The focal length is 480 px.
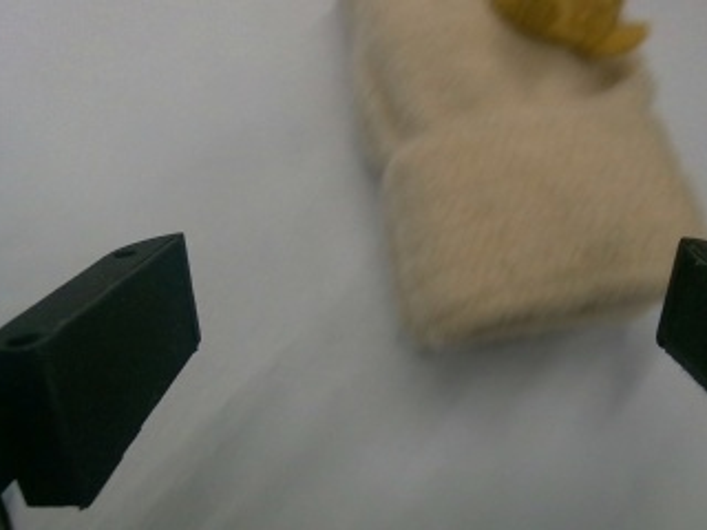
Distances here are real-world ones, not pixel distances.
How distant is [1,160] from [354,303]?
12.8 cm

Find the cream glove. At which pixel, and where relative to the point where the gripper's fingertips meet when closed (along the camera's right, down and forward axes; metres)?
[526, 232], offset (0.029, -0.004, 0.011)

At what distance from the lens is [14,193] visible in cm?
16.4

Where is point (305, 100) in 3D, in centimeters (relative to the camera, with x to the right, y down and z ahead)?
(-1.7, -6.1, 18.0)

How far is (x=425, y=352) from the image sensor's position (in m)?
0.141

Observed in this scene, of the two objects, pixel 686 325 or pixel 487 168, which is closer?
pixel 686 325

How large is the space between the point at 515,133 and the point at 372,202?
0.053m

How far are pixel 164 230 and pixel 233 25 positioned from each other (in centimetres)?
9.3

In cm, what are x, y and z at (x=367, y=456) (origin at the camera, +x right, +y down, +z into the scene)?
(0.4, 5.2, 12.9)

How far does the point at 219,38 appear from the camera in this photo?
192 mm

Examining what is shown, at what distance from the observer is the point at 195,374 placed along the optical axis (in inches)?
5.48

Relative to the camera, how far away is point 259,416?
0.134m

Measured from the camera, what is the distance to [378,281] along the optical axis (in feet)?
0.493

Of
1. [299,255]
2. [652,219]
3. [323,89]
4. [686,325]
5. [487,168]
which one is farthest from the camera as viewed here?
[323,89]

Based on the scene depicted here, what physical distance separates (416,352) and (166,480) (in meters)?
0.074

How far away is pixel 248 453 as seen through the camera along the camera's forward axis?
13.0cm

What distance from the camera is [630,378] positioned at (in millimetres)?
137

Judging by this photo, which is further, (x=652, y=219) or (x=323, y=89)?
(x=323, y=89)
